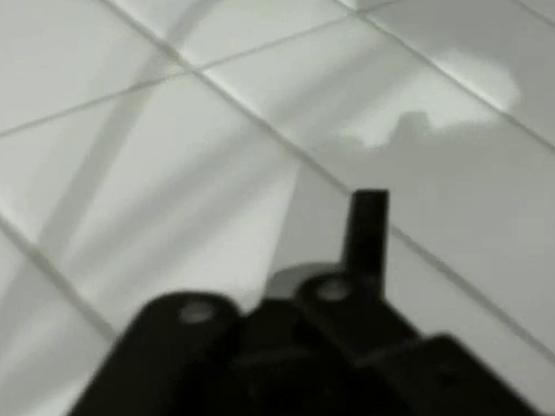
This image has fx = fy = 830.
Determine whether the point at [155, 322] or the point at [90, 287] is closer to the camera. point at [155, 322]
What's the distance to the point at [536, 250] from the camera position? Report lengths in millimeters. 244
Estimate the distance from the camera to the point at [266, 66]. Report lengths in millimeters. 287
